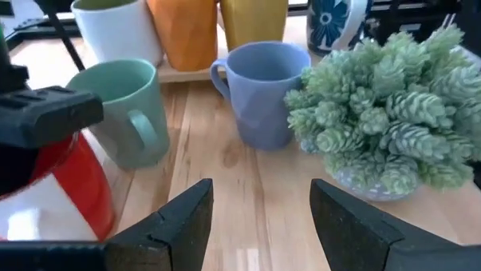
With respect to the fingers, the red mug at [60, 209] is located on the left.
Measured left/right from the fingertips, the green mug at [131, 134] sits 0.121 m to the left.
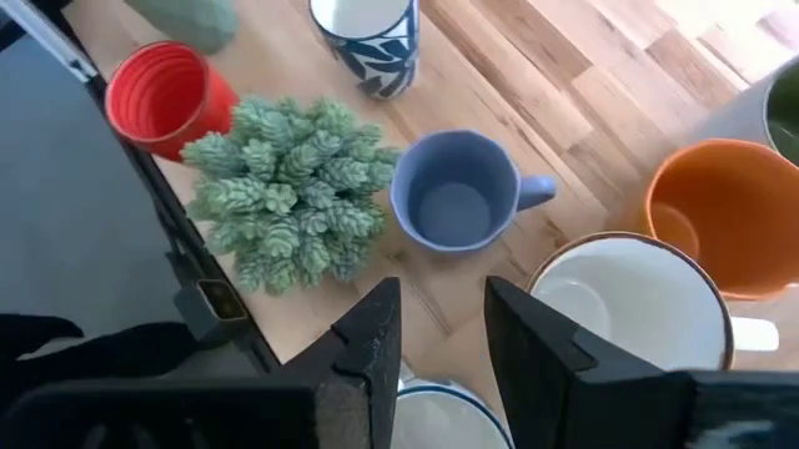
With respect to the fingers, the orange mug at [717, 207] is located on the right.
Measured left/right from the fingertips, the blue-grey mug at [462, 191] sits 0.039 m to the right.
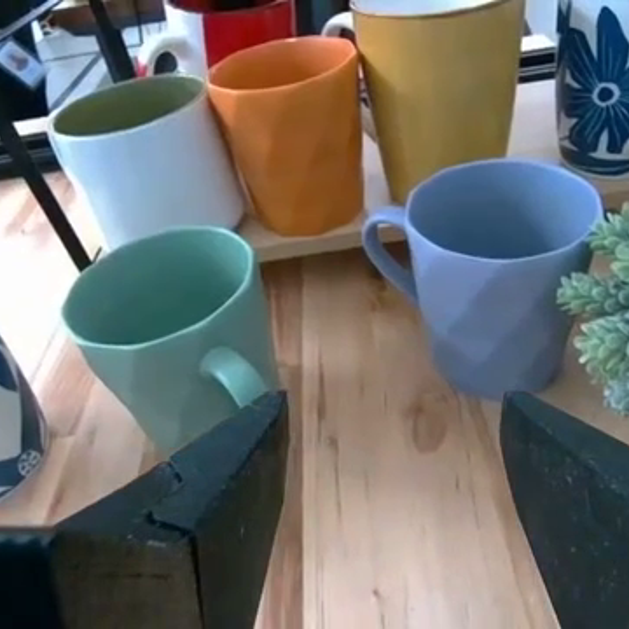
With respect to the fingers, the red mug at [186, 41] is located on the left.
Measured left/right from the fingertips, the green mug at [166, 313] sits 0.109 m to the left.
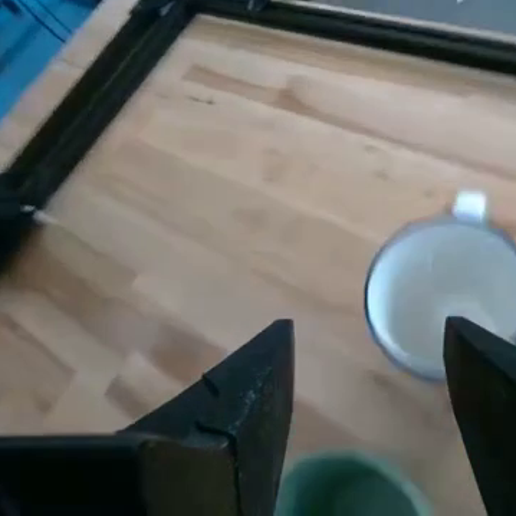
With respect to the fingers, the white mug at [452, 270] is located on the right.
